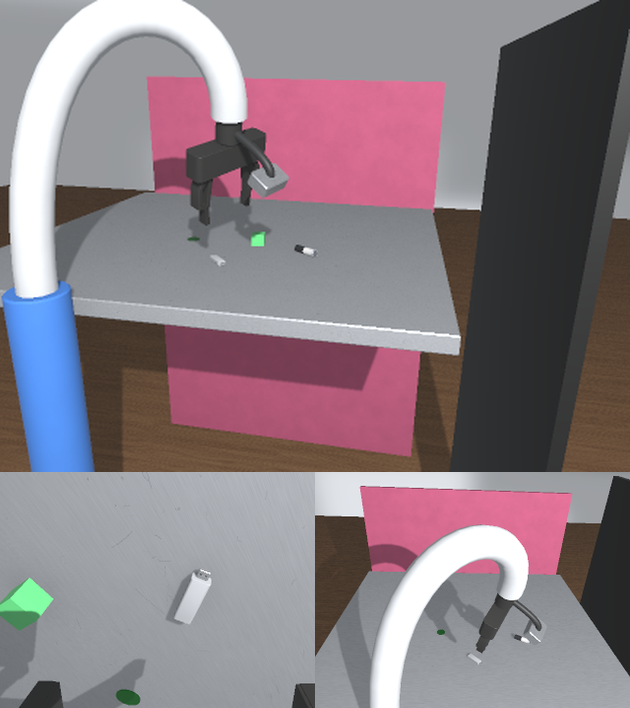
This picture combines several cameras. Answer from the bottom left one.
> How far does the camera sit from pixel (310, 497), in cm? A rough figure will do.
16 centimeters
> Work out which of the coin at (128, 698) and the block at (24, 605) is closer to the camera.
the block
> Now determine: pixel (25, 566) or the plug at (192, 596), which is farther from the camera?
pixel (25, 566)
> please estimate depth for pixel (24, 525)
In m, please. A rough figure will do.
0.22 meters
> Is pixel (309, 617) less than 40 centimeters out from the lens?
yes
